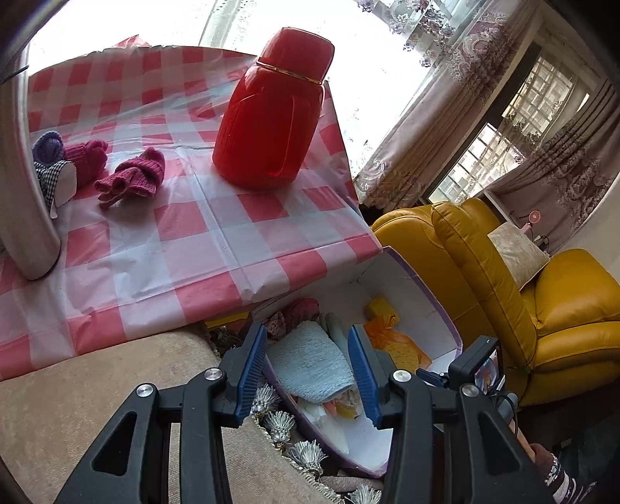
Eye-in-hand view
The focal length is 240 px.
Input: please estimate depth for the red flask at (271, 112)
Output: It's roughly 0.230 m from the lens.
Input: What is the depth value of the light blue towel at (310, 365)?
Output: Around 0.270 m.
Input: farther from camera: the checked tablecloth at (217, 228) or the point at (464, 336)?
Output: The point at (464, 336), I'd say.
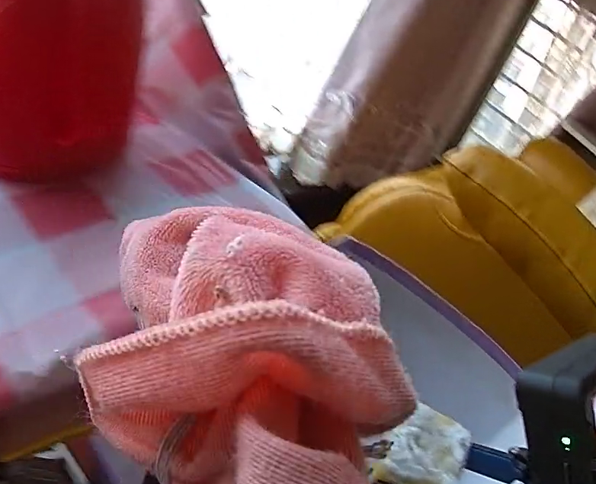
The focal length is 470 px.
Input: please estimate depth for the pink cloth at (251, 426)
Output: It's roughly 0.071 m from the lens.
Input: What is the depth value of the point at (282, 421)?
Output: Around 0.073 m.
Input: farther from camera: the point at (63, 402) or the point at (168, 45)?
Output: The point at (168, 45), I'd say.
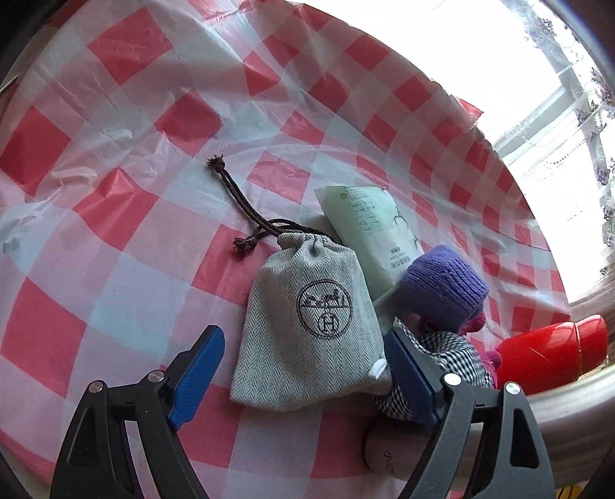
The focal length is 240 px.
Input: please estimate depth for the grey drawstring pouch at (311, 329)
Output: It's roughly 0.124 m from the lens.
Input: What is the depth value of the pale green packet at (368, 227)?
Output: Around 0.184 m.
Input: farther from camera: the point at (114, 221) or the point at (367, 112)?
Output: The point at (367, 112), I'd say.
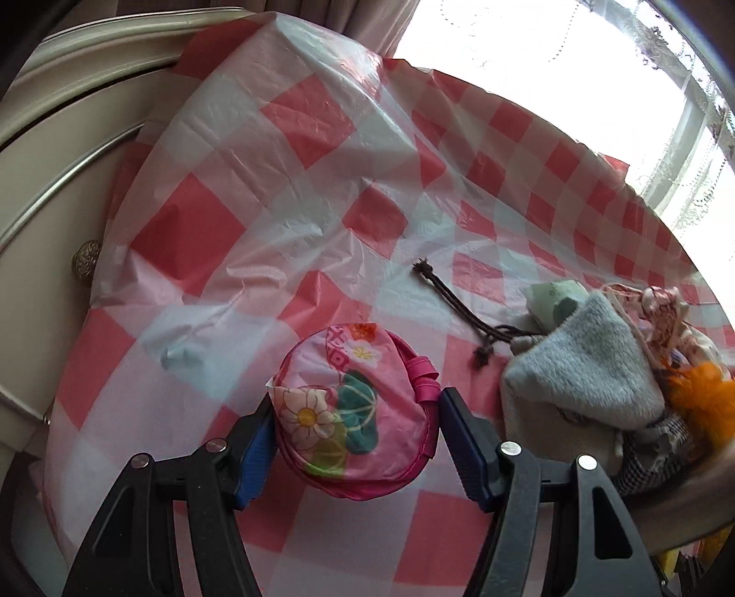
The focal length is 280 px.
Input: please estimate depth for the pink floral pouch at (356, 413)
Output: It's roughly 0.093 m from the lens.
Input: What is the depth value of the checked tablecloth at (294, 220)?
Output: Around 0.182 m.
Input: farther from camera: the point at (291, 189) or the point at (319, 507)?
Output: The point at (291, 189), I'd say.
